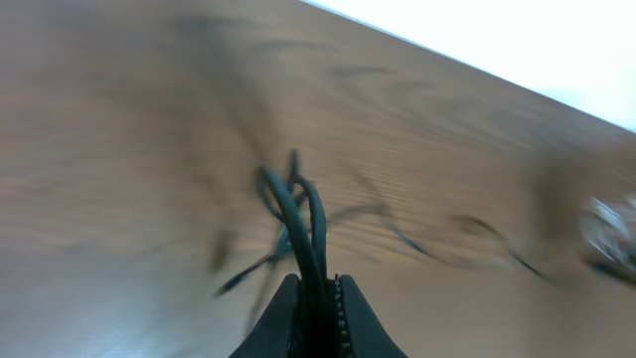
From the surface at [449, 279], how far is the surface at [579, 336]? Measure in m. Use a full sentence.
The actual distance between the surface at [449, 279] and the surface at [579, 336] is close to 0.335 m.

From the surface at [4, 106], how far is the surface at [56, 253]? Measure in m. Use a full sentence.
The actual distance between the surface at [4, 106] and the surface at [56, 253] is close to 0.139 m.

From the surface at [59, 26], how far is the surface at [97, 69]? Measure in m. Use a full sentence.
The actual distance between the surface at [59, 26] and the surface at [97, 69] is close to 0.052 m.

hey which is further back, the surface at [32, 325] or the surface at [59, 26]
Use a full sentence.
Of the surface at [32, 325] and the surface at [59, 26], the one farther from the camera is the surface at [59, 26].

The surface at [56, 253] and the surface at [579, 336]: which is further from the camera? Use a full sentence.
In this photo, of the surface at [56, 253] and the surface at [579, 336], the more distant one is the surface at [579, 336].

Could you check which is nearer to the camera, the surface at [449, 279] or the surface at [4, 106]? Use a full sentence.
Of the surface at [4, 106] and the surface at [449, 279], the one nearer the lens is the surface at [4, 106].

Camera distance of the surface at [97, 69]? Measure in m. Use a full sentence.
The distance from the camera to the surface at [97, 69] is 0.324 m.

